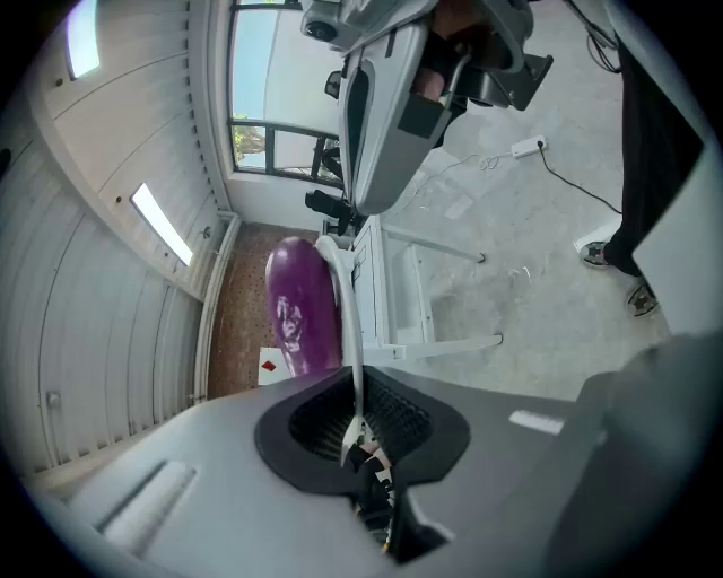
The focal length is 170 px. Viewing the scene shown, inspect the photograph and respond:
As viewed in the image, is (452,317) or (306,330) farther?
(452,317)

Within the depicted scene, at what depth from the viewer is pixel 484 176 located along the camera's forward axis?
2.969ft

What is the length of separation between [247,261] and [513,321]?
147.43 inches

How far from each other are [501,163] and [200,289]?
13.112ft

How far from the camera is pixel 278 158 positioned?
2.39m

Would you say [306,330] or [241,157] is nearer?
[306,330]

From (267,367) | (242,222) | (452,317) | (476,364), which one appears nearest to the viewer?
(476,364)

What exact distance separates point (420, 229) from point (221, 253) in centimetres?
312.8

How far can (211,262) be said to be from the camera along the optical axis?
8.461 ft

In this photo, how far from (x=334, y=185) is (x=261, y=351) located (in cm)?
313.1

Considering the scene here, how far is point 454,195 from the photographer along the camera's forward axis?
1.17 metres

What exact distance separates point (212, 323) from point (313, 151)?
3.29 m

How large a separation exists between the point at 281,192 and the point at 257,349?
9.194 feet

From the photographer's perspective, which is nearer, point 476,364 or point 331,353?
point 331,353

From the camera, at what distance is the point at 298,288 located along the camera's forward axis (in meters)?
0.12

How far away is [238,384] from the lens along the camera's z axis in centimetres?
208.2

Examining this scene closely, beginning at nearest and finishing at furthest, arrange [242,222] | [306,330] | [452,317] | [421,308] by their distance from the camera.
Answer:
[306,330] → [421,308] → [452,317] → [242,222]

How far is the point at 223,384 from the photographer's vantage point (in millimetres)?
1986

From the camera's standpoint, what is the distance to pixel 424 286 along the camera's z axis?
683mm

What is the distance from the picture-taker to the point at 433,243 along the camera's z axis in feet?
2.46

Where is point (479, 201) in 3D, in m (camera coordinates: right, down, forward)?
(0.822, -0.589, 0.961)

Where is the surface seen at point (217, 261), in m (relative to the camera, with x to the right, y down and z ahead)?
(-2.414, -0.433, 2.385)

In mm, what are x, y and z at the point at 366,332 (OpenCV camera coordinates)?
(25, 172, 625)
